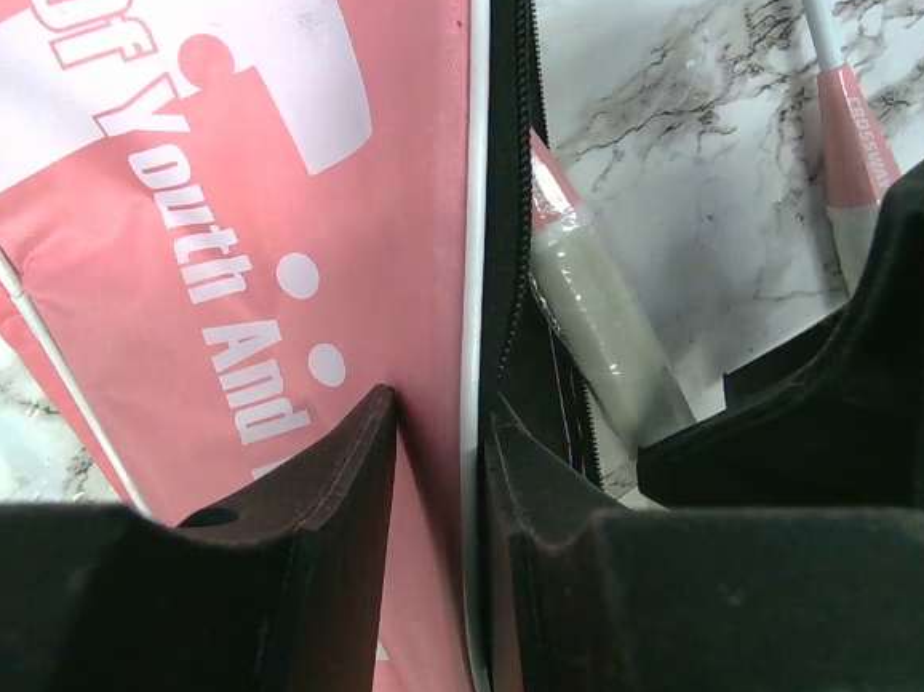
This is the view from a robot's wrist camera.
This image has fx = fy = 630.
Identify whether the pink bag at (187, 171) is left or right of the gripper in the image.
Left
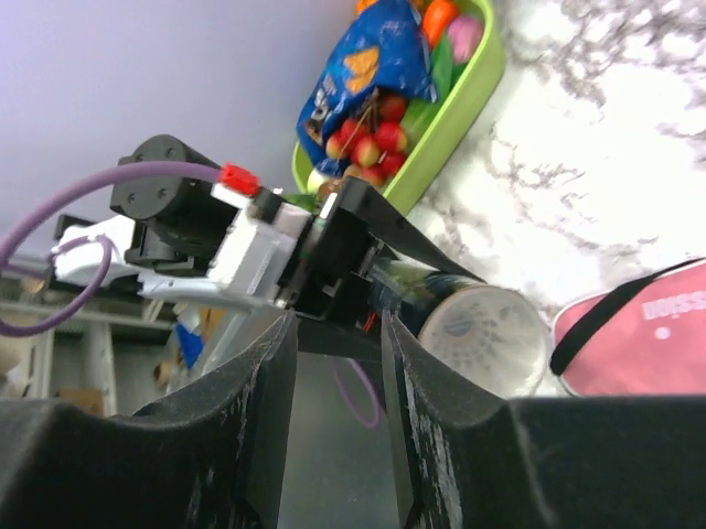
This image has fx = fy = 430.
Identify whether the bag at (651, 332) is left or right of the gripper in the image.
Right
